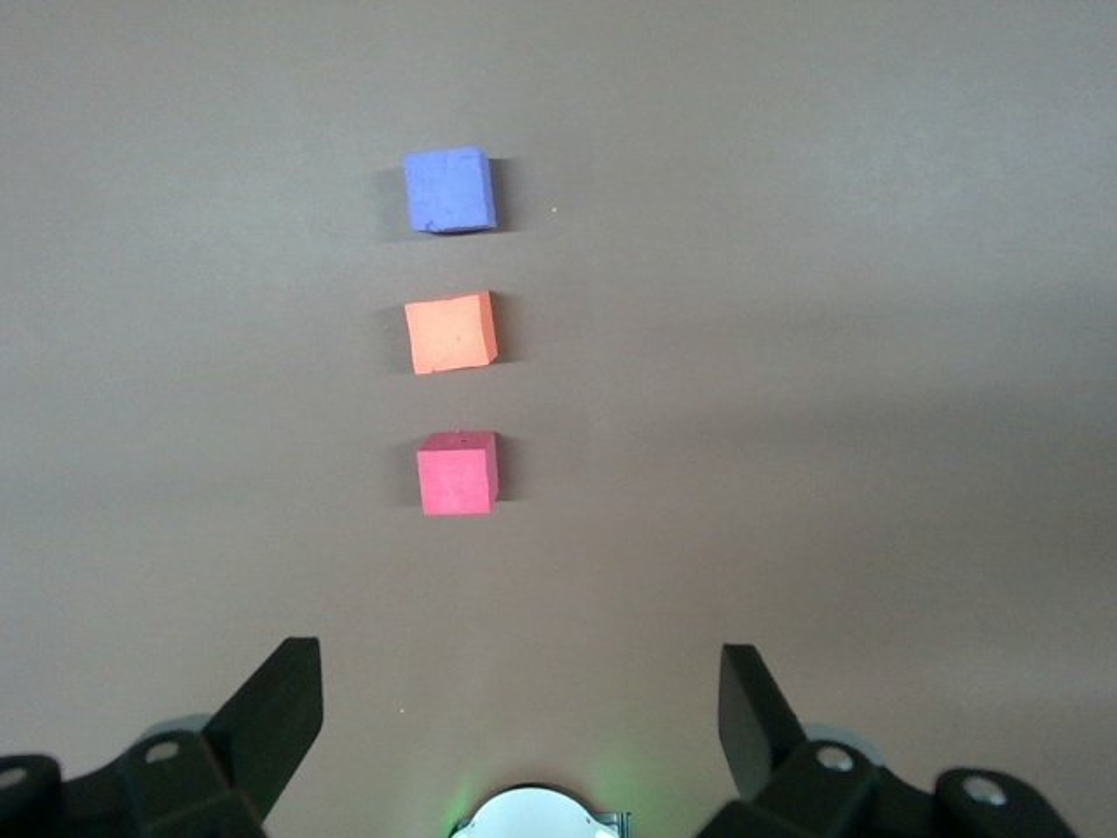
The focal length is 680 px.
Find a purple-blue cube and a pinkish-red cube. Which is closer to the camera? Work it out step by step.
Purple-blue cube: pixel (449, 189), depth: about 53.0 cm
Pinkish-red cube: pixel (458, 473), depth: about 58.9 cm
Depths: 53.0 < 58.9
Answer: purple-blue cube
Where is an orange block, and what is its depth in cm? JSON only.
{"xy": [452, 332], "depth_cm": 55.6}
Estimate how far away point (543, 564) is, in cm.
67.0
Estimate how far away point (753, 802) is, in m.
0.094
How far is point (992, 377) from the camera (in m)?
0.611
